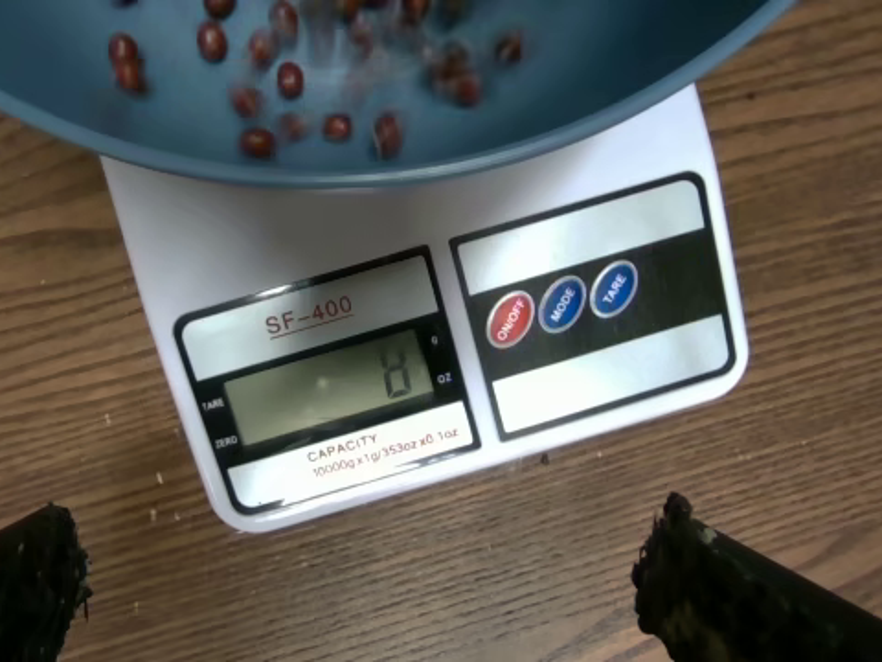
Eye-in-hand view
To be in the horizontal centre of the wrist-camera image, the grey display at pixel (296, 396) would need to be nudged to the right.
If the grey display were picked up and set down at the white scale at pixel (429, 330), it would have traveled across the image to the right.
